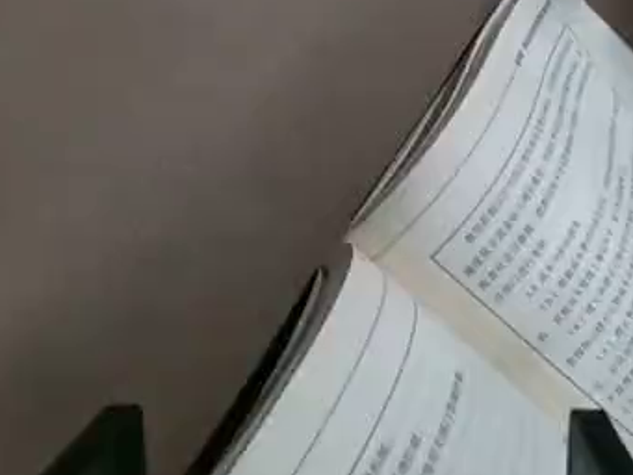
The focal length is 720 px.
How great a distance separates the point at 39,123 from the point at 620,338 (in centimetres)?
18.8

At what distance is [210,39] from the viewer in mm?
222

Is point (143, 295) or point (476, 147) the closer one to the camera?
point (143, 295)

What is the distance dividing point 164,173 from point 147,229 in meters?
0.02

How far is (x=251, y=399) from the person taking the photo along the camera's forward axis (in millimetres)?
203

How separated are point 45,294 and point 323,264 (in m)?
0.08

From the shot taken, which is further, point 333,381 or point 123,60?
point 123,60

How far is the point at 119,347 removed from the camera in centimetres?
19.4

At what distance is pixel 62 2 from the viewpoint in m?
0.21

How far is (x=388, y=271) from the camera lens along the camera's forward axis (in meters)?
0.21

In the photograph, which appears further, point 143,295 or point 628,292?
point 628,292

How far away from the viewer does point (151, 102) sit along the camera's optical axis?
0.691 ft

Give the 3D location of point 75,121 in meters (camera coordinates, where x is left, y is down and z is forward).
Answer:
(0.065, -0.032, 0.201)

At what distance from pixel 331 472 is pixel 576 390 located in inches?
4.05

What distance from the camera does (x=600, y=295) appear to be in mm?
230

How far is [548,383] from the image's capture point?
0.23m

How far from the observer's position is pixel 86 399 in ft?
0.62

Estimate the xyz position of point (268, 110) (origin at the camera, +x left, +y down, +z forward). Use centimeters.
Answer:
(1.5, -4.0, 22.5)

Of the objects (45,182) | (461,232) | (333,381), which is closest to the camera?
(333,381)

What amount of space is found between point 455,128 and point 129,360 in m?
0.11

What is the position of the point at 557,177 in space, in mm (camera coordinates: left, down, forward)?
(-80, -20, 232)

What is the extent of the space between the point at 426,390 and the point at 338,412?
0.089ft

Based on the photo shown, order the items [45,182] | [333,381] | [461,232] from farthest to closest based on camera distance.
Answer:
[461,232]
[45,182]
[333,381]
